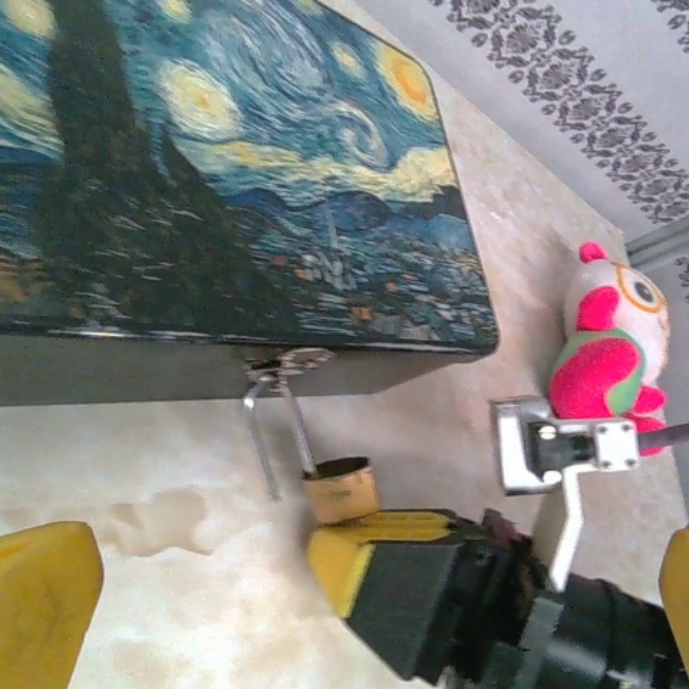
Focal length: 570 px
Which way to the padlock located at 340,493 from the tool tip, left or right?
left

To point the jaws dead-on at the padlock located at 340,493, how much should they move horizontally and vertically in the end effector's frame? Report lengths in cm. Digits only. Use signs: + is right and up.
(-1.8, -9.5)

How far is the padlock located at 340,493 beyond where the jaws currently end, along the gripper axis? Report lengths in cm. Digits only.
12.8

